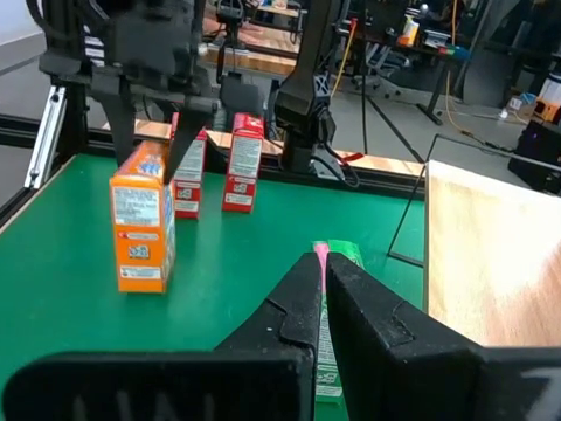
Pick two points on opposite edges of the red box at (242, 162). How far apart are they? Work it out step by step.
Actual span ~ 3.8 cm
Edges: (229, 161), (258, 165)
Apparent span = sqrt((258 - 229)**2 + (165 - 161)**2) = 29 px
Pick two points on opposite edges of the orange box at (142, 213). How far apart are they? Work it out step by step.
Actual span ~ 14.3 cm
Edges: (140, 144), (145, 291)
Apparent span = sqrt((145 - 140)**2 + (291 - 144)**2) = 147 px
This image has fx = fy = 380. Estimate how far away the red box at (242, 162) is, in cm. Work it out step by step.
Distance = focal length * actual span / apparent span = 380 * 3.8 / 29 = 49.8 cm
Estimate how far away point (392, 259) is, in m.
0.52
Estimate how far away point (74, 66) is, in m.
0.31
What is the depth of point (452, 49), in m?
4.04
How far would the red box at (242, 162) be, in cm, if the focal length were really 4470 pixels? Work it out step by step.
Distance = focal length * actual span / apparent span = 4470 * 3.8 / 29 = 585.7 cm
